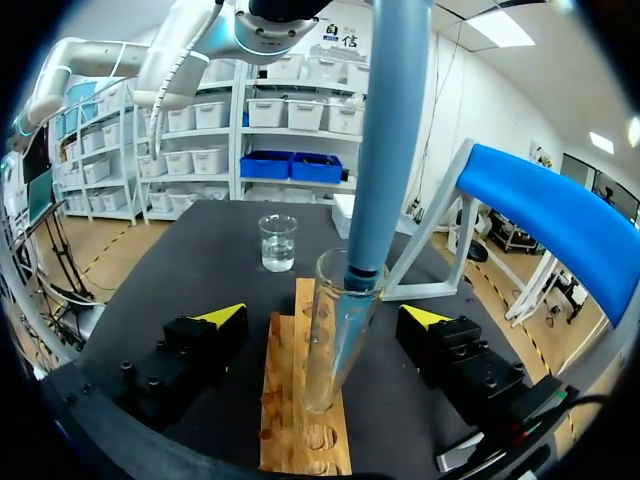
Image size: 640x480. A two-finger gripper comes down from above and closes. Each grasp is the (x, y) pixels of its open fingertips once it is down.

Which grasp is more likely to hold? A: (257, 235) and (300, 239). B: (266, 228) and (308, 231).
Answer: A

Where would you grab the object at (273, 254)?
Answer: [[253, 238], [302, 238]]

